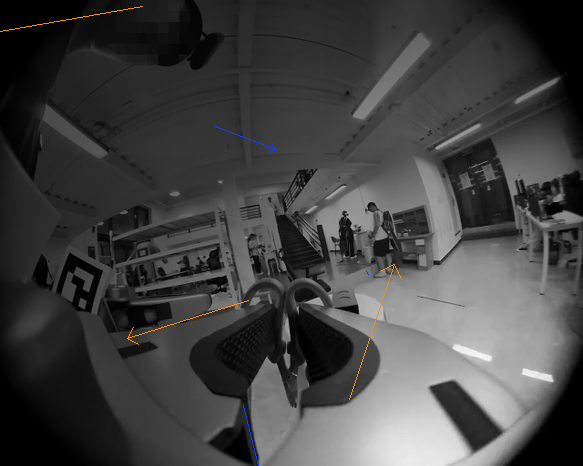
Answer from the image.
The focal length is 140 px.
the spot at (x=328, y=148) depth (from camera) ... 2.33 m
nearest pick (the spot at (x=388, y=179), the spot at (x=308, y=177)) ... the spot at (x=388, y=179)
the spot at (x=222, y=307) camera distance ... 1.41 m
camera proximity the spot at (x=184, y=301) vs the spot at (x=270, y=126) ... the spot at (x=184, y=301)
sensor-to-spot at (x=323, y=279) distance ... 2.62 m
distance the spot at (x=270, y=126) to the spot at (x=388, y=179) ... 2.87 m
